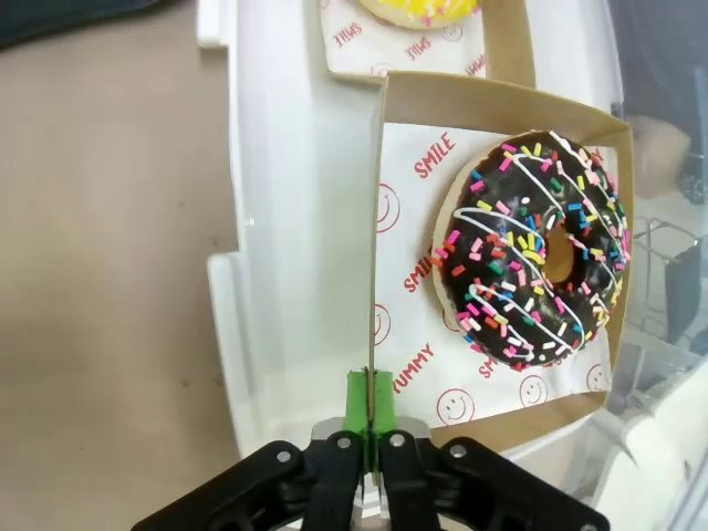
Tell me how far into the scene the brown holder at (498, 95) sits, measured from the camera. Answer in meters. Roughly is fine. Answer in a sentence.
The range from the camera to the brown holder at (498, 95) is 0.12 m.
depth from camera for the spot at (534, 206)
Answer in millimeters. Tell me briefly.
The spot at (534, 206) sits 116 mm from the camera.
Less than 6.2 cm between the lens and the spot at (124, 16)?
no
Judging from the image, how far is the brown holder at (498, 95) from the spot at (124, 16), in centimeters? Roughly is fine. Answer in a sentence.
The actual distance between the brown holder at (498, 95) and the spot at (124, 16) is close to 19 cm.
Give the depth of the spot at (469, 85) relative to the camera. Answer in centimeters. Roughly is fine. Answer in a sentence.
From the lens, the spot at (469, 85) is about 11 cm away.
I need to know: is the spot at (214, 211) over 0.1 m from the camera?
yes
